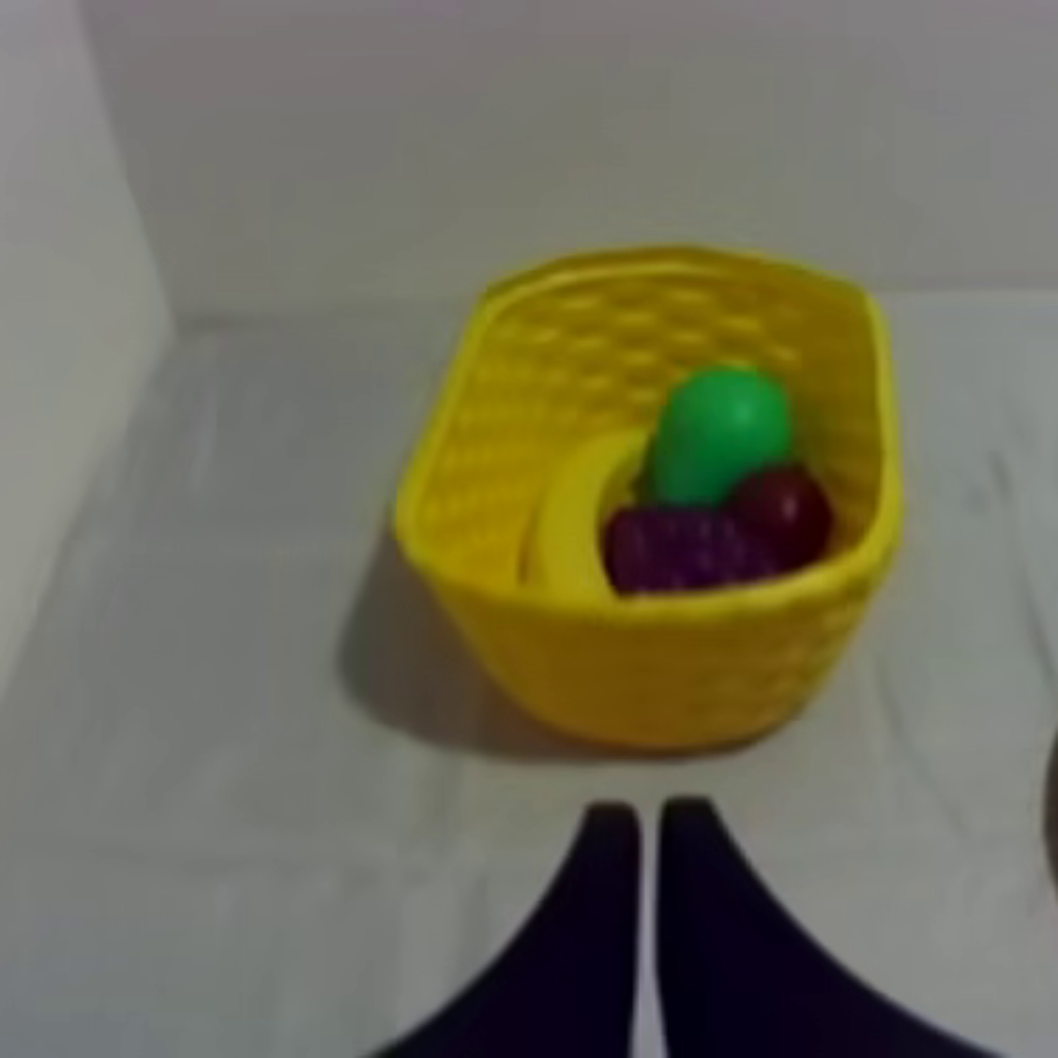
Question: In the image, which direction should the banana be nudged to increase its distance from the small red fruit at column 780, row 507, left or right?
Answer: left

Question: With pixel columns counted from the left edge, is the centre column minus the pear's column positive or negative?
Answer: negative

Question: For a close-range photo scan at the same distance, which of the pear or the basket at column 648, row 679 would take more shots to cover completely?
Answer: the basket

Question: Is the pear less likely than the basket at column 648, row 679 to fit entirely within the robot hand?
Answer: no

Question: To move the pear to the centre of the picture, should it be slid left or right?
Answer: left

